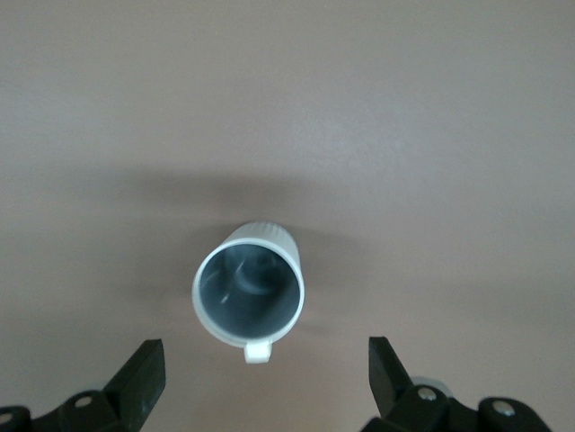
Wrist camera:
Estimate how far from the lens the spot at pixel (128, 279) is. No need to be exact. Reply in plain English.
It's about 351 mm away.
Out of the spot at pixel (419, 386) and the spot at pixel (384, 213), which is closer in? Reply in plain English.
That would be the spot at pixel (419, 386).
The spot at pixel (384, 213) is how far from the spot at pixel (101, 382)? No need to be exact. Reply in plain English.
345 mm or so.
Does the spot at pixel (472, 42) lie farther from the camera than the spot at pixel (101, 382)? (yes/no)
No.
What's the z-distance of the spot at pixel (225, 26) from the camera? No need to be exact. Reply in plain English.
It's 311 mm away.
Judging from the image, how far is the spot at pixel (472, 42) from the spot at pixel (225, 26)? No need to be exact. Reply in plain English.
My estimate is 221 mm.
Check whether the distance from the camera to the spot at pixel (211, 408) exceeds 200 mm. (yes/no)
Yes.
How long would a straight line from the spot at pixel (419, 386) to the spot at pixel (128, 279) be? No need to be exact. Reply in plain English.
Estimated: 318 mm.
